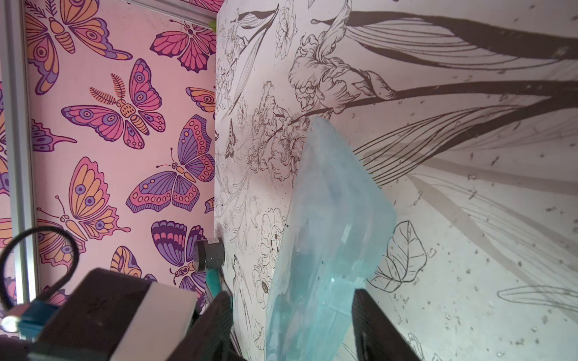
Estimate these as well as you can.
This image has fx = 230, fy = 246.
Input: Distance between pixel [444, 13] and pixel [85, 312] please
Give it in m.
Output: 0.228 m
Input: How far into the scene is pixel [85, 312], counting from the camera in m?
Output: 0.085 m
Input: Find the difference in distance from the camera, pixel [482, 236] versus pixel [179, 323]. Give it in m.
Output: 0.030 m
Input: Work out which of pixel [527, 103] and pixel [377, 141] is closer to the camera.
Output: pixel [527, 103]
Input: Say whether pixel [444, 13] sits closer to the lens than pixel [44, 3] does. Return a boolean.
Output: true
